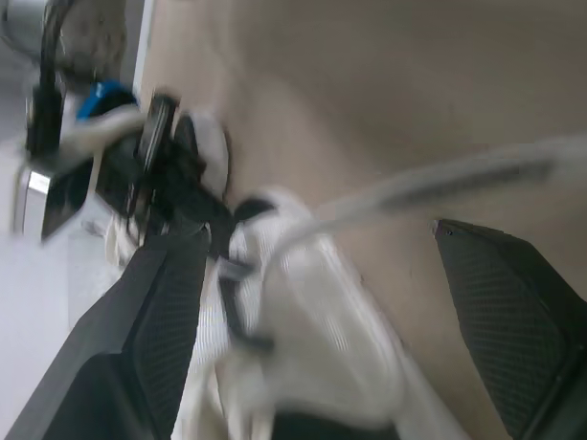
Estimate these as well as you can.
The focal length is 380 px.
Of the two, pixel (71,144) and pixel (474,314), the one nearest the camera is pixel (474,314).
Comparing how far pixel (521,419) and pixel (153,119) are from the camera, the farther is pixel (153,119).
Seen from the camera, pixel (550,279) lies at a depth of 2.7 inches.
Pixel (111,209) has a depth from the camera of 9.3 inches.
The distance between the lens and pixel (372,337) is 5.7 inches.
